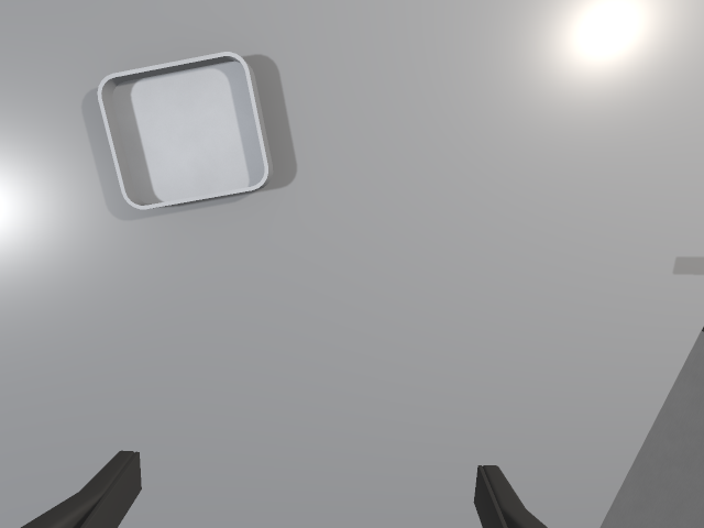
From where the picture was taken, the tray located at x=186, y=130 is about 14 in away.
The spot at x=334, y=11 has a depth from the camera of 14 in.
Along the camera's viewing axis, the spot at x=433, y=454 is 16 in out.
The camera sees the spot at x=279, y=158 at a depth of 14 in.
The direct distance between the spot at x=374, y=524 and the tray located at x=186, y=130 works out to 14 in.
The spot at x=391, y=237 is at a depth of 15 in.
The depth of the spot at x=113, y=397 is 16 in.
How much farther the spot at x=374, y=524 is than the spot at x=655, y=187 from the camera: 2 in.
